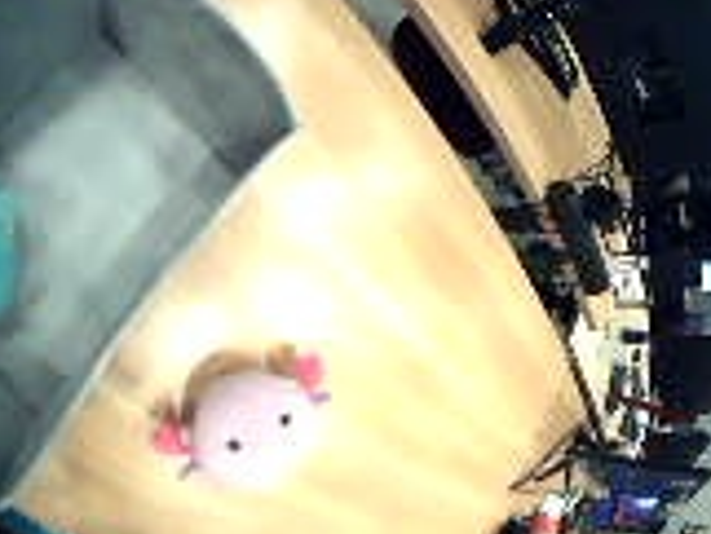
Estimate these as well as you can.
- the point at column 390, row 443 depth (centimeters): 46.5
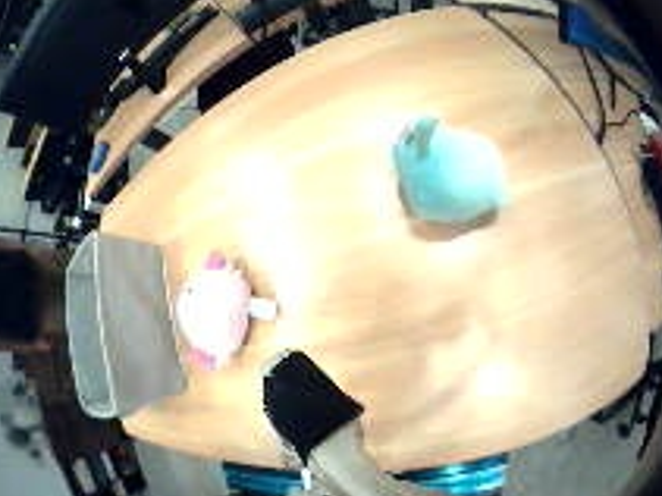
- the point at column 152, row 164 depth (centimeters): 52.7
